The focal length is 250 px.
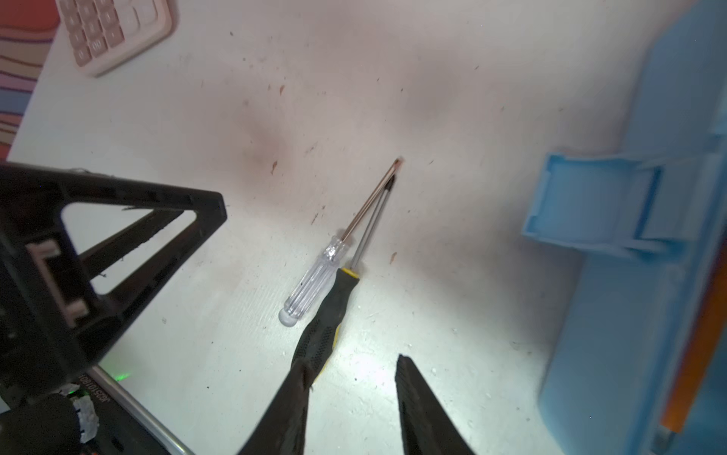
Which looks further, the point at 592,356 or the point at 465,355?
the point at 465,355

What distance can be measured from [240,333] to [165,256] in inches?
4.83

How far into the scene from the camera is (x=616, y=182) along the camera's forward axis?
0.130 metres

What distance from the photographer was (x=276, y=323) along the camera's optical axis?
0.681 ft

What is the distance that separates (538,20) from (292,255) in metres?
0.241

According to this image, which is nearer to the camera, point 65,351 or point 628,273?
point 65,351

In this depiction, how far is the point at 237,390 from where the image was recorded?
211 millimetres

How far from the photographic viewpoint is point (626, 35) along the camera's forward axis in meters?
0.167

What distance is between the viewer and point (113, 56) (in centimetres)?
25.5

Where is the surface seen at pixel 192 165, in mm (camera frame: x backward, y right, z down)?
(-238, -146, -54)

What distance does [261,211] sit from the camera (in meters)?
0.218

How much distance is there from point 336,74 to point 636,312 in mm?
227

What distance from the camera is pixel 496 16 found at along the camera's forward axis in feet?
0.611

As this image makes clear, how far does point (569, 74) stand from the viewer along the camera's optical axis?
17.3 cm

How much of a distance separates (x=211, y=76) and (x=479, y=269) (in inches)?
10.98

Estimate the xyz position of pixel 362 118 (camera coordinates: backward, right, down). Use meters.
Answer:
(-0.203, 0.011, -0.081)

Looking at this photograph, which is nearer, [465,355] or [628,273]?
[628,273]

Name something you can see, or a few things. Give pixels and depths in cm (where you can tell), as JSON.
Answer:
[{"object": "clear-handled screwdriver", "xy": [314, 280]}, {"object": "black-yellow screwdriver", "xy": [335, 299], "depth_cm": 18.3}]
